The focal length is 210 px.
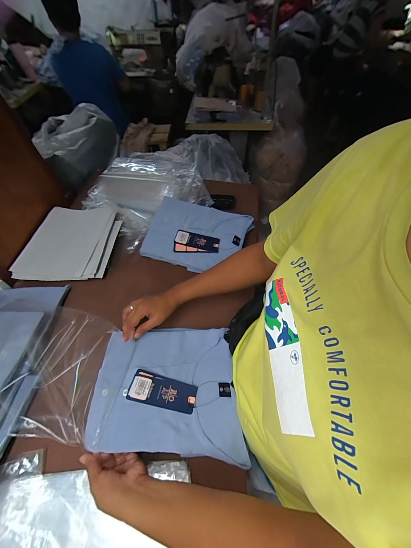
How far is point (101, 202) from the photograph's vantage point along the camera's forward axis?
0.74 metres

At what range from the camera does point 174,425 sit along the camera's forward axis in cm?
35.9

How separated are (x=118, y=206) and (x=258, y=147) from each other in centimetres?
108.9

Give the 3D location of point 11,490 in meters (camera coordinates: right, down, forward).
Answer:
(-0.305, 0.341, 0.333)

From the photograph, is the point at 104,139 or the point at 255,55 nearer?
the point at 104,139

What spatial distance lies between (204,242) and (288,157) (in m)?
1.10

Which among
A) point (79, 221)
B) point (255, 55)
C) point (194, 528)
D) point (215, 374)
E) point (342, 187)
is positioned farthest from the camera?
point (255, 55)

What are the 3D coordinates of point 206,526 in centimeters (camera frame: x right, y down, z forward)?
(0.1, 29.2, 24.5)

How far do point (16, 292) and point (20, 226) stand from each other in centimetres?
20.6

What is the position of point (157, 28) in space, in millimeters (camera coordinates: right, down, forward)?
(-360, -1849, 1593)

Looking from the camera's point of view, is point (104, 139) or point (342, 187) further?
point (104, 139)

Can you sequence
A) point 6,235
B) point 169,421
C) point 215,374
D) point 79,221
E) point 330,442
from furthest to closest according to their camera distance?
point 79,221 > point 6,235 > point 215,374 > point 169,421 > point 330,442

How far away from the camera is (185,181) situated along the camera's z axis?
0.77m

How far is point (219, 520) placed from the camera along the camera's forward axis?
0.24m

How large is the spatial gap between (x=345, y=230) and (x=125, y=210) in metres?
0.67

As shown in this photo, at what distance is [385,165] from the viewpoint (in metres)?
0.18

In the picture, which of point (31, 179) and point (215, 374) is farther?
point (31, 179)

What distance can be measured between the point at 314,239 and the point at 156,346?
1.209 ft

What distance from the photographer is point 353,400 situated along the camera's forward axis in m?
0.15

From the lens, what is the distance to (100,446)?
333 mm

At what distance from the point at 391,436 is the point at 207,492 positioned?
269 millimetres

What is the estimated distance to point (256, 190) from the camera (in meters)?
0.82

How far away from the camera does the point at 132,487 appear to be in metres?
0.29
